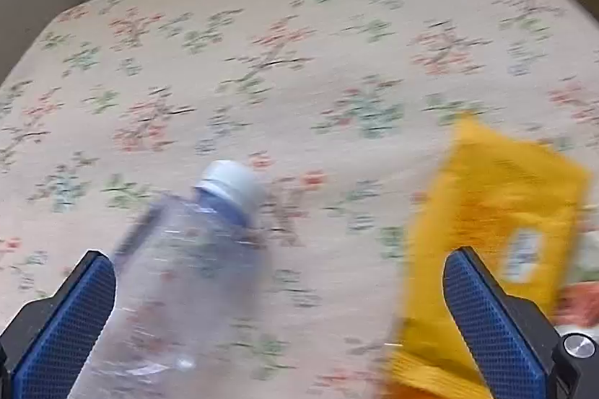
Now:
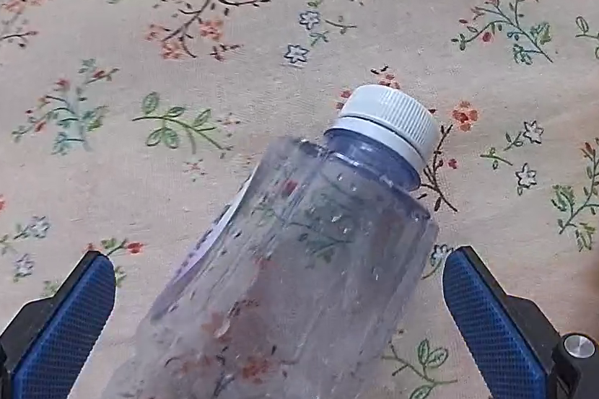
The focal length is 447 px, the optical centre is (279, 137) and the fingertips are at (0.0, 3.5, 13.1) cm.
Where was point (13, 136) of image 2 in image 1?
[28, 201]
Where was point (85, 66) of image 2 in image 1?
[77, 156]
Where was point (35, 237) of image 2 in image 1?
[37, 264]
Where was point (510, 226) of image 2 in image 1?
[341, 258]
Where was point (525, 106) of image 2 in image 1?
[368, 169]
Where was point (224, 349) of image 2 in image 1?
[137, 334]
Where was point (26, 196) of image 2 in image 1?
[33, 239]
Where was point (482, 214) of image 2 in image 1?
[321, 249]
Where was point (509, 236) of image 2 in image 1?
[340, 265]
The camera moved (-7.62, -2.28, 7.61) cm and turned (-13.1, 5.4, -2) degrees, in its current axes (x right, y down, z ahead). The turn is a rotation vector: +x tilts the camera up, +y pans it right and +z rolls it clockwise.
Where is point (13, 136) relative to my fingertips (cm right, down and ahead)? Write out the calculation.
In image 1: (28, 201)
Lens distortion: too large to triangulate
Estimated depth: about 18.4 cm
Right of the camera: about -12.6 cm
Down from the camera: about 0.0 cm
From the fingertips = (right, down, depth) - fingertips = (-12.6, 0.0, 18.4) - (0.0, 3.5, 13.1) = (-12.6, -3.5, 5.3) cm
Between the fingers? no
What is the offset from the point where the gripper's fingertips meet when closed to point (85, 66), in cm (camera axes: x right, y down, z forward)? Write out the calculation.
In image 1: (77, 156)
Lens distortion: too large to triangulate
Estimated depth: about 19.5 cm
Right of the camera: about -9.2 cm
Down from the camera: about -3.3 cm
From the fingertips = (right, down, depth) - fingertips = (-9.2, -3.3, 19.5) - (0.0, 3.5, 13.1) = (-9.2, -6.8, 6.4) cm
Between the fingers? no
